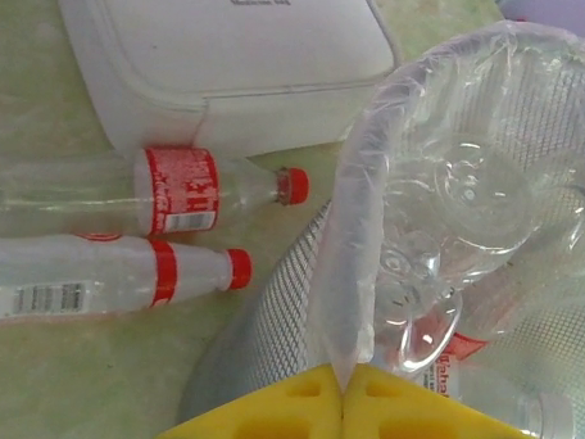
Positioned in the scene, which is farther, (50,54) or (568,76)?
(50,54)

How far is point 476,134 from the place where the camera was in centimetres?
18.8

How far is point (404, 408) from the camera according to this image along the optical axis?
0.072 meters

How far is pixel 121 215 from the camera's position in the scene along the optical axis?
1.269 feet

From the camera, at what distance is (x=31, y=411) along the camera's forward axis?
0.318 m

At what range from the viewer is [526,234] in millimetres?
213

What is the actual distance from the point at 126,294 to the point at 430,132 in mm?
220

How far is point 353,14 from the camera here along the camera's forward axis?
449 millimetres

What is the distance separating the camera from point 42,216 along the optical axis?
14.39 inches

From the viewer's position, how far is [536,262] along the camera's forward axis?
221 millimetres

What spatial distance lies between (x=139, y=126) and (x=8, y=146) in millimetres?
97

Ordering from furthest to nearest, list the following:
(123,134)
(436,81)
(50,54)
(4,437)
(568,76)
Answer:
(50,54), (123,134), (4,437), (568,76), (436,81)

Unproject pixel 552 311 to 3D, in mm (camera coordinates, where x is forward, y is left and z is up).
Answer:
(229, -123, -44)

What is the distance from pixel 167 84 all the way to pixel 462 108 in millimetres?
225

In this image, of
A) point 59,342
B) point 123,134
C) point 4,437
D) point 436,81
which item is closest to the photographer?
point 436,81

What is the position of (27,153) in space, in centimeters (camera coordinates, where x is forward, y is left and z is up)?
(37.9, 19.0, 4.8)

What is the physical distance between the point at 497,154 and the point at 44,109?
0.342 meters

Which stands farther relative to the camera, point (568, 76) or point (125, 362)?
point (125, 362)

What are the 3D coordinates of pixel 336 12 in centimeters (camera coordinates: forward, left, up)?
(44.0, -4.0, 18.4)

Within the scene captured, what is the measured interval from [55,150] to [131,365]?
168 mm

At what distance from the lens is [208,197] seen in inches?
14.03

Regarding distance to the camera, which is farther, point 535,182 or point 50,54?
point 50,54

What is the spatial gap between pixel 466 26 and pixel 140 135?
530 millimetres
